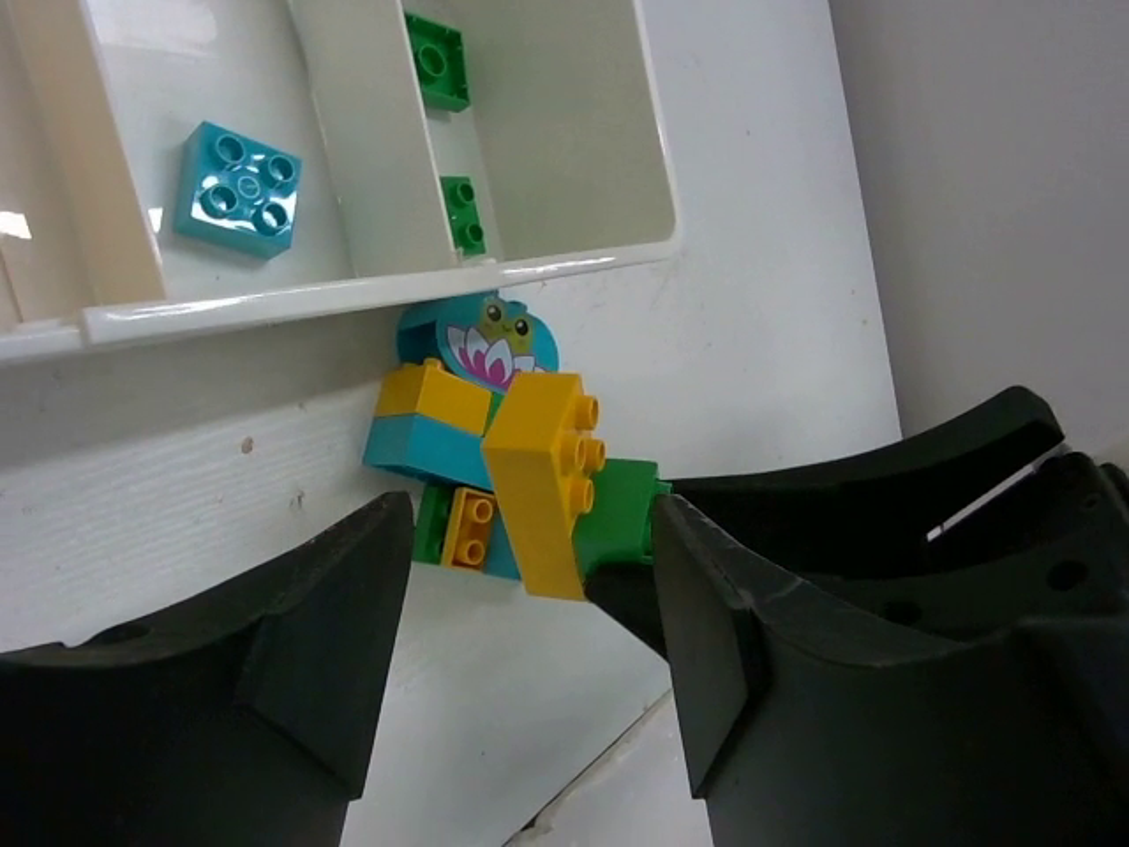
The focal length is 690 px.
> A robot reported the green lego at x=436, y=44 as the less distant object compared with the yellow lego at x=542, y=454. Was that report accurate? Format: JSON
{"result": "no"}
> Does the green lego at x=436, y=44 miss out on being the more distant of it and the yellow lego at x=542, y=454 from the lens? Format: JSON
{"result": "no"}
